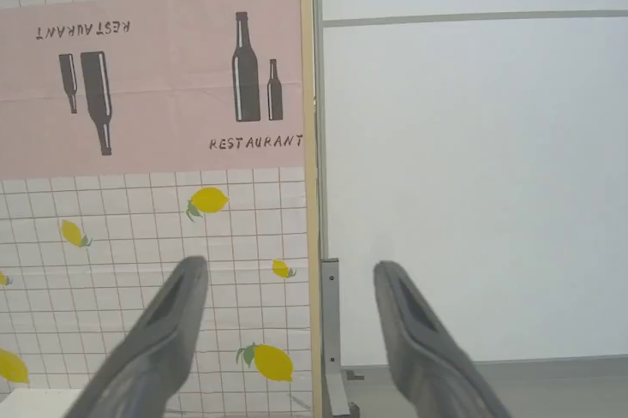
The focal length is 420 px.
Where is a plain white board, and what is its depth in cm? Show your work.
Pixel: (571, 157)
Endpoints: (571, 19), (582, 355)
Apparent size = sqrt((582 - 571)^2 + (355 - 19)^2) = 336 px
Real size ≈ 79.1 cm
Distance from the camera = focal length * real size / apparent size = 420 * 79.1 / 336 = 98.9 cm
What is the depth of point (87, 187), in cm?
82.0
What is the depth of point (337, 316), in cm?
103.0
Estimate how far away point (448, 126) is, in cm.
93.1
